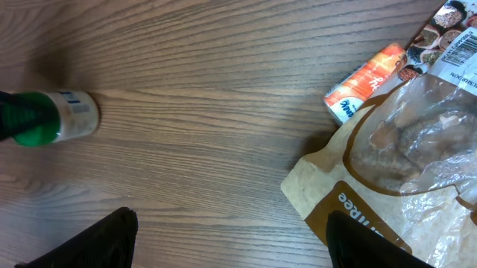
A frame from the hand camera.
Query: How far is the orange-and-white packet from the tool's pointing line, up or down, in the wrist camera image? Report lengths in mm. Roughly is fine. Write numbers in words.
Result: Up: twelve millimetres
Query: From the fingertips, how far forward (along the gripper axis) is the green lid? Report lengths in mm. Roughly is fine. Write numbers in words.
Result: One hundred seventy-five millimetres
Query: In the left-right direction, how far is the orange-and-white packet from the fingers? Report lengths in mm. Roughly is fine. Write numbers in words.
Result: Right: one hundred four millimetres
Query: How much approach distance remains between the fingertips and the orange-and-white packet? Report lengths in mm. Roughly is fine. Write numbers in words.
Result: One hundred forty-five millimetres
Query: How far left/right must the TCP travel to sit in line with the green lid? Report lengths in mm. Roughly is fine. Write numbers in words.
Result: Left: two hundred twenty-six millimetres
